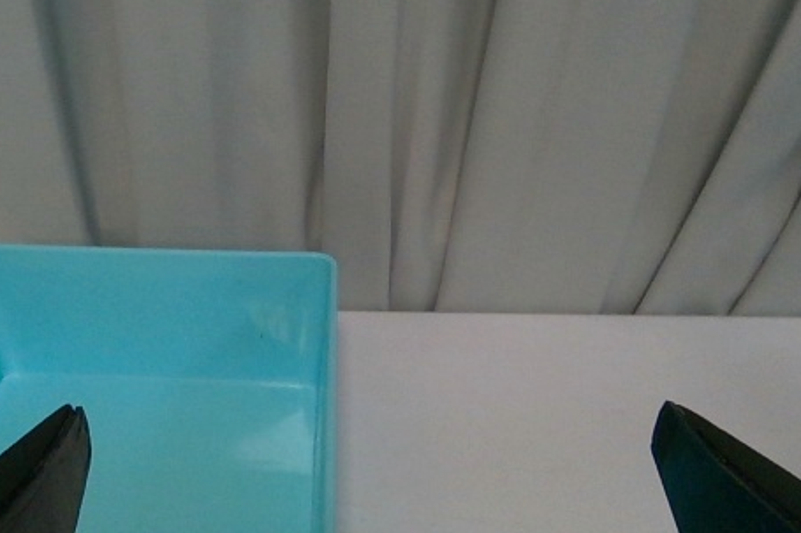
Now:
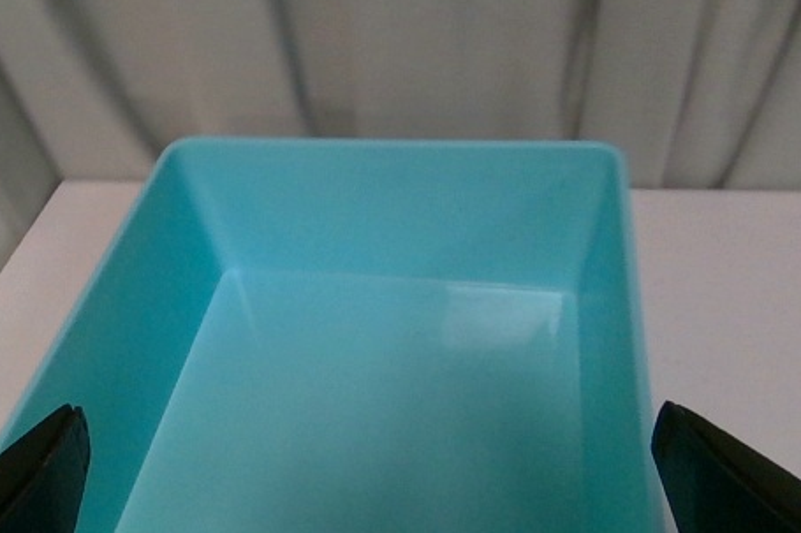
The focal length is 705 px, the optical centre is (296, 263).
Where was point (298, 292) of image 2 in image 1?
[74, 394]
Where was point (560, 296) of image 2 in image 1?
[302, 390]
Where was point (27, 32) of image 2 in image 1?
out of view
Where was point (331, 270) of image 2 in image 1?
[107, 373]
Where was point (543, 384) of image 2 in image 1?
[285, 459]
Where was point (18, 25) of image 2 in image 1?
out of view
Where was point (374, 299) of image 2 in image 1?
[144, 398]
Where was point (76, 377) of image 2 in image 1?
out of view
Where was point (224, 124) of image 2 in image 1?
[17, 244]
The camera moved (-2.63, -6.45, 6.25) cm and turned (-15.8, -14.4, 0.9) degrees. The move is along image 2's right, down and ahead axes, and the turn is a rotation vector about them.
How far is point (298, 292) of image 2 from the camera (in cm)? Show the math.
Same point in image 1: (74, 394)
Lens distortion: small
With the camera's turn undone = (74, 394) rotated by (15.8, 14.4, -0.9) degrees = (261, 197)
Parallax in y = 197 - 292 = -95 px
Pixels from centre = 197 - 263 = -66 px
Depth = (focal length * move down - pixels from centre * move ahead) / parallax = (705 * (-6.45) - (-66) * 6.25) / (-95) = (-4547.25 - (-412.5)) / (-95) = -4134.75 / (-95) = 43.5 cm
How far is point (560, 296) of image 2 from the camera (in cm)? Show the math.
Same point in image 1: (302, 390)
Lens distortion: small
With the camera's turn undone = (302, 390) rotated by (15.8, 14.4, -0.9) degrees = (484, 192)
Parallax in y = 192 - 296 = -104 px
Pixels from centre = 192 - 263 = -71 px
Depth = (focal length * move down - pixels from centre * move ahead) / parallax = (705 * (-6.45) - (-71) * 6.25) / (-104) = (-4547.25 - (-443.75)) / (-104) = -4103.5 / (-104) = 39.5 cm
